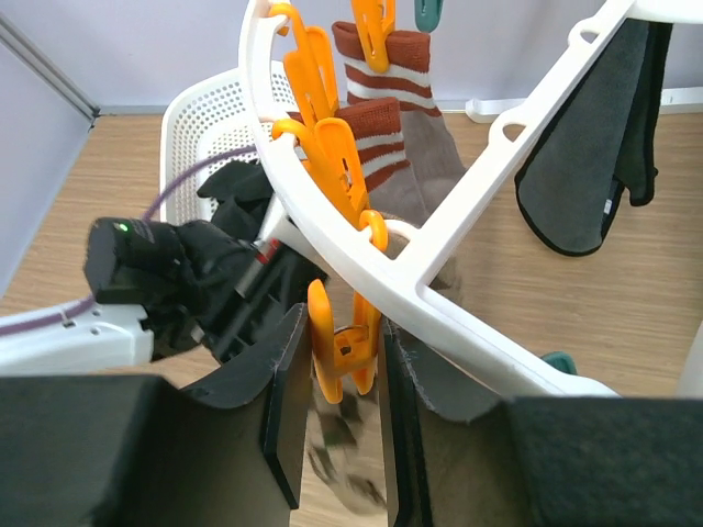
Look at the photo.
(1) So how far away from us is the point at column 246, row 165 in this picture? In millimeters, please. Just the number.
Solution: 713
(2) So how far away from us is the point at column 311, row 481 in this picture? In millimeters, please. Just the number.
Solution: 513
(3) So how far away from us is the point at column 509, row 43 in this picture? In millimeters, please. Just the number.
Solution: 598
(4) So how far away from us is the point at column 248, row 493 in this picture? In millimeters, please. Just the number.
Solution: 65
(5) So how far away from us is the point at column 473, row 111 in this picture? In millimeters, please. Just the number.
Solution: 654
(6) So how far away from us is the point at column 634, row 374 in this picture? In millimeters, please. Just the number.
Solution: 480
